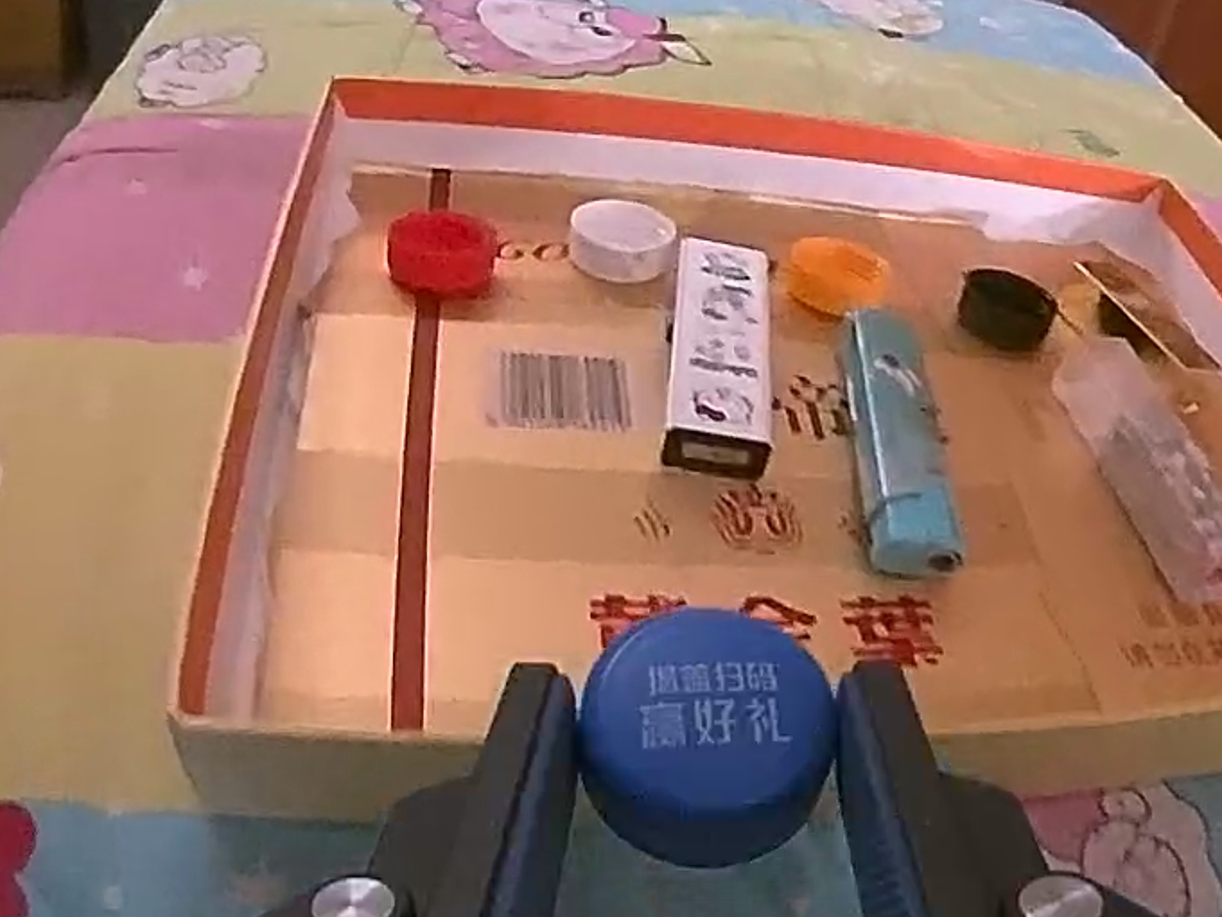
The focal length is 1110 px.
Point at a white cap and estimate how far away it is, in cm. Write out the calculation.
Pixel: (625, 241)
Edges: (566, 243), (677, 243)
Span in pixels = 677 - 566 = 111 px
Actual span ≈ 3.2 cm
Depth = focal length × actual span / span in pixels = 1110 × 3.2 / 111 = 32.0 cm
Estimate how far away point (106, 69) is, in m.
1.594
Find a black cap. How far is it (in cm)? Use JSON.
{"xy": [1011, 305], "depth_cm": 32.2}
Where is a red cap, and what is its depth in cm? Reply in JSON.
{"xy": [440, 250], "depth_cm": 28.5}
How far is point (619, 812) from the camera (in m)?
0.114
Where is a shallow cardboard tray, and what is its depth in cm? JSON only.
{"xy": [514, 562], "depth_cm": 22.9}
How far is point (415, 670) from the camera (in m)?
0.206
